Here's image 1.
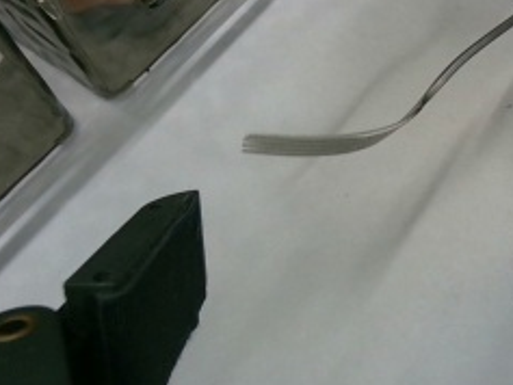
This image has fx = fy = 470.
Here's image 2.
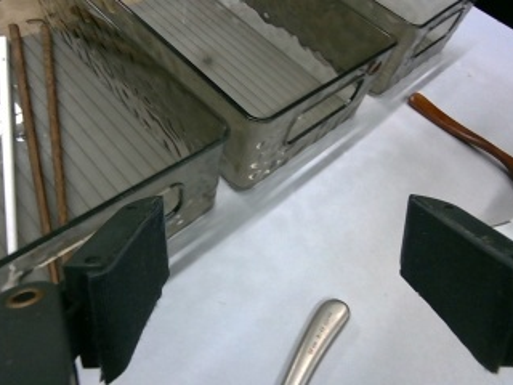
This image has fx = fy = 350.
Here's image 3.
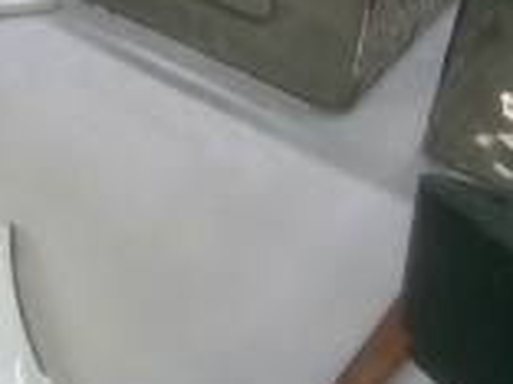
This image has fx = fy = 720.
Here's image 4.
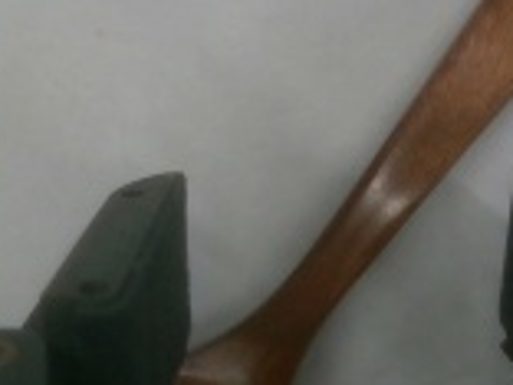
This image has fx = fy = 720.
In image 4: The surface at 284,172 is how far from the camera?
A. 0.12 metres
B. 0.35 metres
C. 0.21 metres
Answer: A
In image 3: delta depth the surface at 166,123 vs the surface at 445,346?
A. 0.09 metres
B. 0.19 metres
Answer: B
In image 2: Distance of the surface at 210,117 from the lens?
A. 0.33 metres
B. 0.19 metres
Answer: B
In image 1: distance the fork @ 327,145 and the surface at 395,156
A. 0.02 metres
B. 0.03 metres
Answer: B
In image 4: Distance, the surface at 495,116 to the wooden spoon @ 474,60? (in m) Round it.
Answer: 0.01 metres
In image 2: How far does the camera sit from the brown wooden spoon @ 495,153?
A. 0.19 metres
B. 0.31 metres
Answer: B
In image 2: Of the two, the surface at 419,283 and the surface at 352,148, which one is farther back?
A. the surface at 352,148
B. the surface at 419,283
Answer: A
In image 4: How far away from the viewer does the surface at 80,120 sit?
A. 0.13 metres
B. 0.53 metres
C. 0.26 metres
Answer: A
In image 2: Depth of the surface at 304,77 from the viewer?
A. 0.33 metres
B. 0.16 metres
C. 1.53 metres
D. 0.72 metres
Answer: A
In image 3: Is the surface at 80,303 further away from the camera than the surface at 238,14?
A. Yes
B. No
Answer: B
